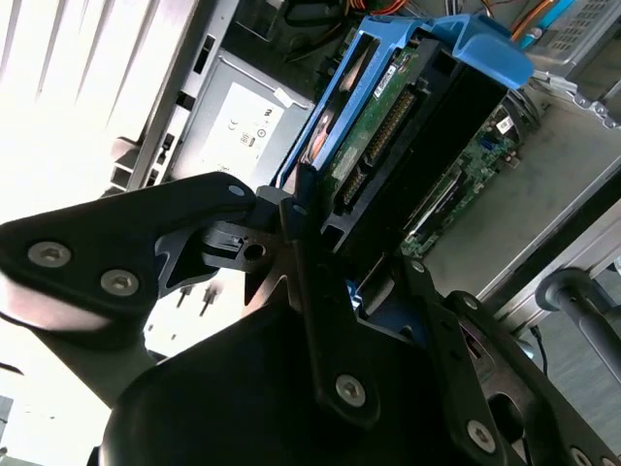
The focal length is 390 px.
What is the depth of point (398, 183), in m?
0.116
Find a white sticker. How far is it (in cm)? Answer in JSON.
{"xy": [246, 120], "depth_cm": 29.9}
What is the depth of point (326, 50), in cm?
40.7
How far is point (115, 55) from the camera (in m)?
0.419
